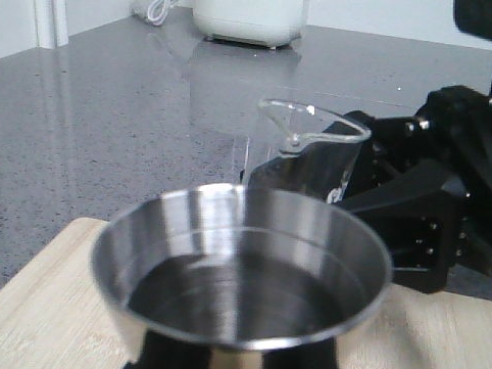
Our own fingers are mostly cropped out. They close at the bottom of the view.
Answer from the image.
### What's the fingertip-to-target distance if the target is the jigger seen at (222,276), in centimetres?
2.4 centimetres

